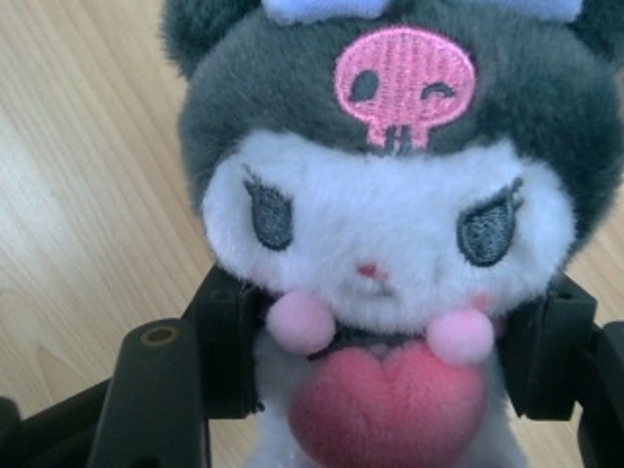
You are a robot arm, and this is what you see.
<question>For the pink skull emblem to be kept by the crop, which half of the frame should be trimmed off, right or left?</question>
<answer>left</answer>
<question>To make the centring error on the pink skull emblem worse, should the camera be rotated right or left?</question>
<answer>left</answer>
